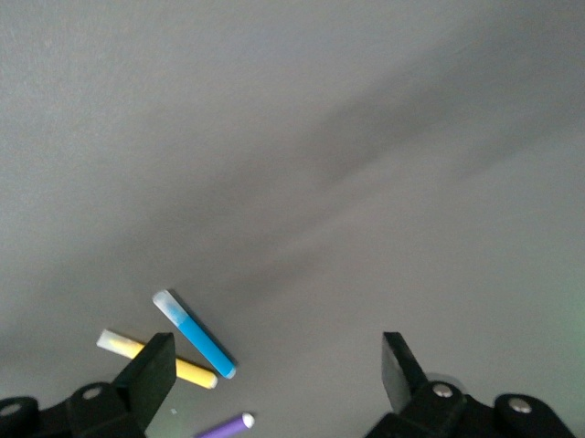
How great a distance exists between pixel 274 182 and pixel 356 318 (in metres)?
0.172

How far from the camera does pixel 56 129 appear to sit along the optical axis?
0.767 ft

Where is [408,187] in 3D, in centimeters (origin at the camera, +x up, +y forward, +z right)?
(2.5, 27.4, 8.8)

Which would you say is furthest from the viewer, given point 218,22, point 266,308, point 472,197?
point 266,308

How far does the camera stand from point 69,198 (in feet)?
0.861

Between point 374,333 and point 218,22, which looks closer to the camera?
point 218,22

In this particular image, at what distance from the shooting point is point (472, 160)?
263 mm

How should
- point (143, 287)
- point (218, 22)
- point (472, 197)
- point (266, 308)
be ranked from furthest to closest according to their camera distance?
point (266, 308), point (143, 287), point (472, 197), point (218, 22)

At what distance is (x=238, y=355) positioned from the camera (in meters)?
0.376

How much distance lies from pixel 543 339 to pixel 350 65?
377 mm

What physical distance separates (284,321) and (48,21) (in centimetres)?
29.2

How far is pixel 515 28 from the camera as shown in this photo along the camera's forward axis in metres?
0.216

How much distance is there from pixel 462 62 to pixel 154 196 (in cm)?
23.3

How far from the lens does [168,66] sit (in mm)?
216

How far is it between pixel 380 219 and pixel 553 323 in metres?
0.252

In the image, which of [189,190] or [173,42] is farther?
[189,190]

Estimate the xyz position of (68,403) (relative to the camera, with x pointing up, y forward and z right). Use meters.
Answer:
(-0.053, 0.102, -0.066)

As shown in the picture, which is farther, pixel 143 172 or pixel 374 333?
pixel 374 333

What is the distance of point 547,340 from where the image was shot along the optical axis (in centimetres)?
39.2

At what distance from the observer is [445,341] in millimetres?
383

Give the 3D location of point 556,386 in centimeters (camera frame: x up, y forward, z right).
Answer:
(-21.2, 44.7, 33.3)

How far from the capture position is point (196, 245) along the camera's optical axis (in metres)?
0.293

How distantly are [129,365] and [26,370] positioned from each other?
0.353m
